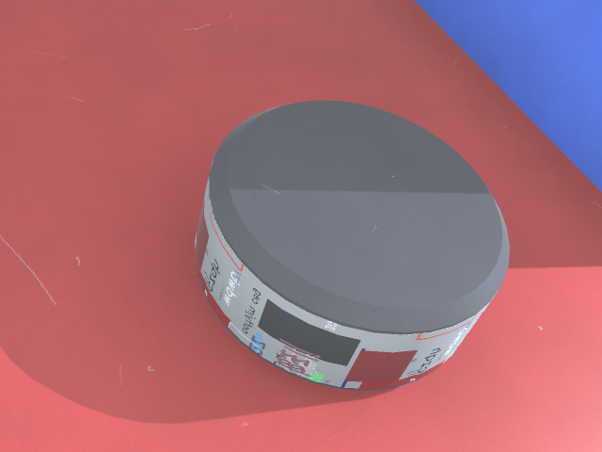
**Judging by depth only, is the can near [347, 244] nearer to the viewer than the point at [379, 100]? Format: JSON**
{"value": true}

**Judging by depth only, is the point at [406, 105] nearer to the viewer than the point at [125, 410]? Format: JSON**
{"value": false}

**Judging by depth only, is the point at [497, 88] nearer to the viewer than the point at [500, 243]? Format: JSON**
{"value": false}

